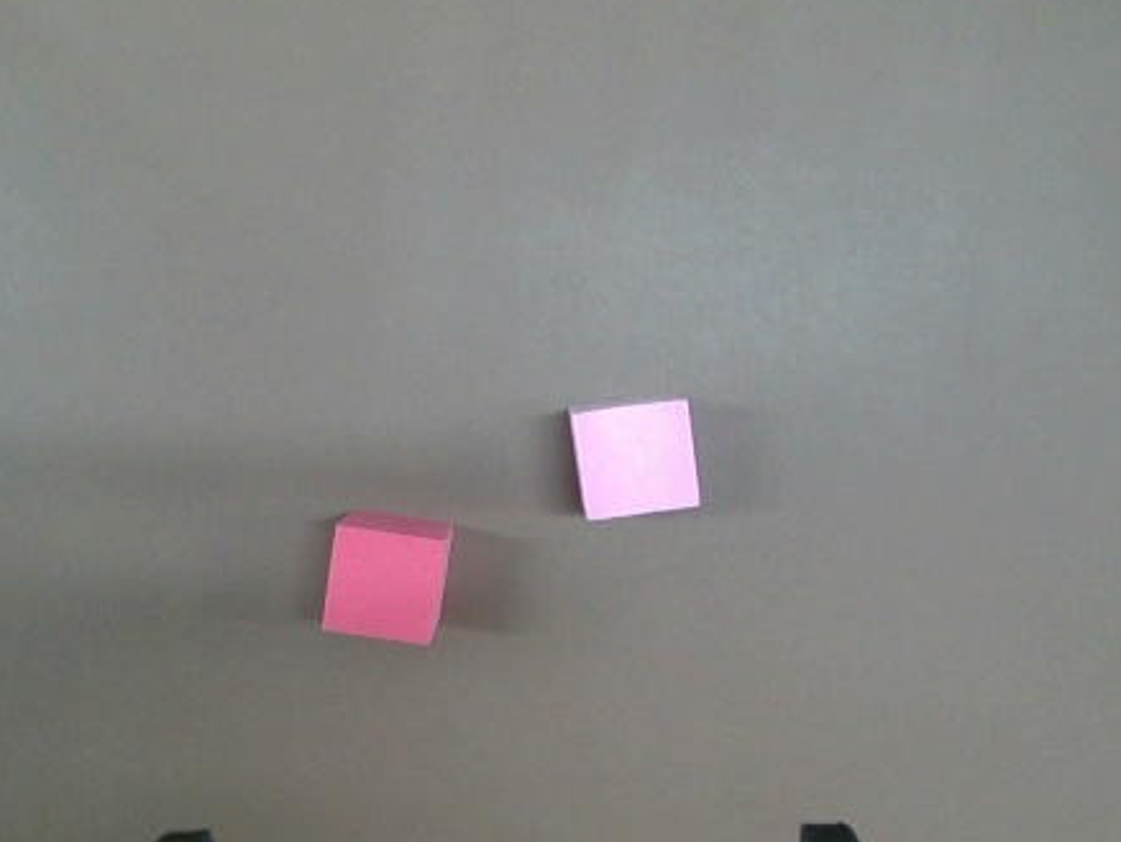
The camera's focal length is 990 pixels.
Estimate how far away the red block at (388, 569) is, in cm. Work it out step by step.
Physical span ≈ 6.6 cm
Edge pixels: (380, 637), (395, 518)
Span in pixels = √((395 - 380)² + (637 - 518)²) = 120 px
Distance = focal length × physical span / span in pixels = 990 × 6.6 / 120 = 54.5 cm
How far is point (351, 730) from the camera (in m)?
0.613
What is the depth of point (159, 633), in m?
0.602
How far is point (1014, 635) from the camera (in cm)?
61.4
